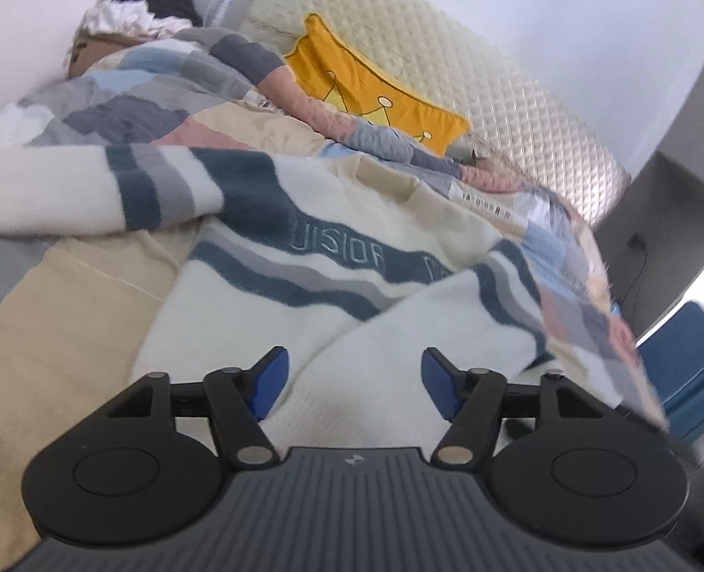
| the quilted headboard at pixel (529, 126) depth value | 1091 millimetres |
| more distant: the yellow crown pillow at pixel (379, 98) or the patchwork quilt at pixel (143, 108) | The yellow crown pillow |
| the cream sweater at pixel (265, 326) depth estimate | 254 millimetres |
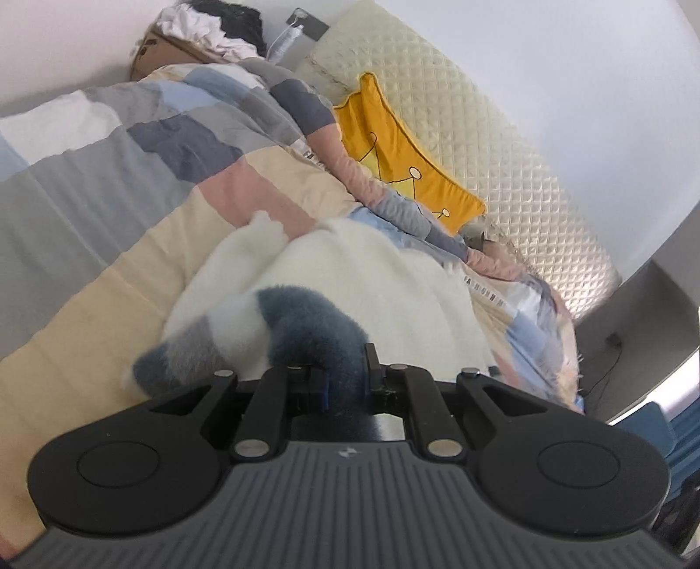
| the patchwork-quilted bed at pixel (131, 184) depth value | 322 millimetres |
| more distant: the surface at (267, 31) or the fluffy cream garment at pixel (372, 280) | The surface at (267, 31) |
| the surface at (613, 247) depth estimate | 1320 millimetres |
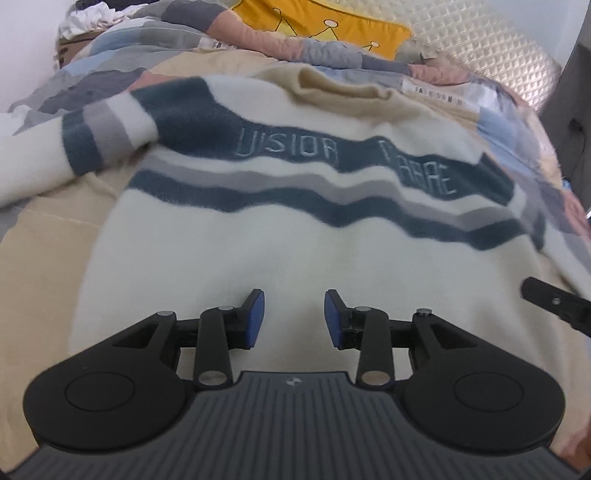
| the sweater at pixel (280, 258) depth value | 206 millimetres |
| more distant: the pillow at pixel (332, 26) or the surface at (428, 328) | The pillow at pixel (332, 26) |
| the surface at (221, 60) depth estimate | 503 millimetres |
